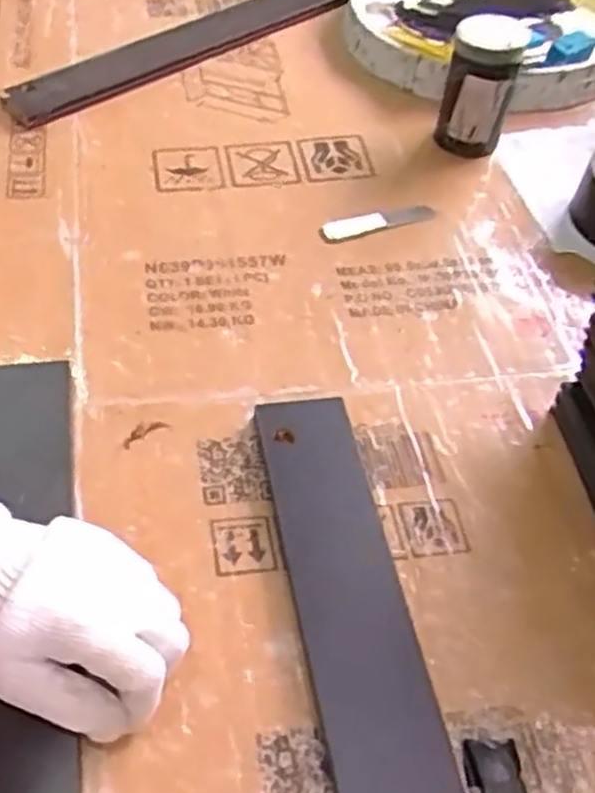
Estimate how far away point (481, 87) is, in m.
0.631
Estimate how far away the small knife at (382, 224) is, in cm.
65.3
